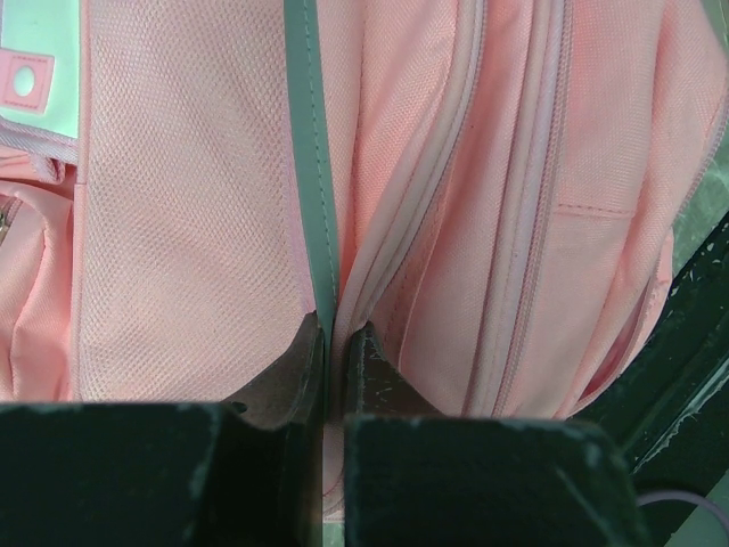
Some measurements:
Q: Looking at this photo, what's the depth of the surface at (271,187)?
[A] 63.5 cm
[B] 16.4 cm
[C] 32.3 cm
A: [B] 16.4 cm
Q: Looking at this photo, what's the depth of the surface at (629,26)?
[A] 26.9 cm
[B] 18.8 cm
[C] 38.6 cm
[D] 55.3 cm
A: [B] 18.8 cm
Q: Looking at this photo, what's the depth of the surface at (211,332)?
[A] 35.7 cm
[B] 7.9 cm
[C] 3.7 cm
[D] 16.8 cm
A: [D] 16.8 cm
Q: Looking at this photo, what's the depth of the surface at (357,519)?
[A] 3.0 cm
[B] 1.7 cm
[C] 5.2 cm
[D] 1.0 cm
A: [A] 3.0 cm
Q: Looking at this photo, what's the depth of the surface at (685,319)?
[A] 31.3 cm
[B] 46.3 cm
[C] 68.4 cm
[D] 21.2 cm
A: [A] 31.3 cm
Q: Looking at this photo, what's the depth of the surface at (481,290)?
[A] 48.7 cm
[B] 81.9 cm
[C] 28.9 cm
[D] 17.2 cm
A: [D] 17.2 cm
